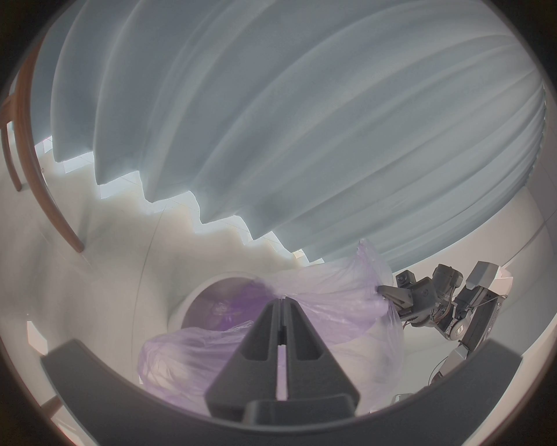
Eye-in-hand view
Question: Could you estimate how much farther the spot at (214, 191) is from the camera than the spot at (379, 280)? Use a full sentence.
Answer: The depth gap between the spot at (379, 280) and the farther spot at (214, 191) is 18.7 cm.

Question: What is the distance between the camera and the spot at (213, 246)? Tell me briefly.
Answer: The depth of the spot at (213, 246) is 47.1 cm.

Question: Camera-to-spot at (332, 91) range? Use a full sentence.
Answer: The range from the camera to the spot at (332, 91) is 19.0 cm.

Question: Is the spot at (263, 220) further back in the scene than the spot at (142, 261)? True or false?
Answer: true

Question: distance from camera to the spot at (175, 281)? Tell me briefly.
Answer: The depth of the spot at (175, 281) is 34.1 cm.

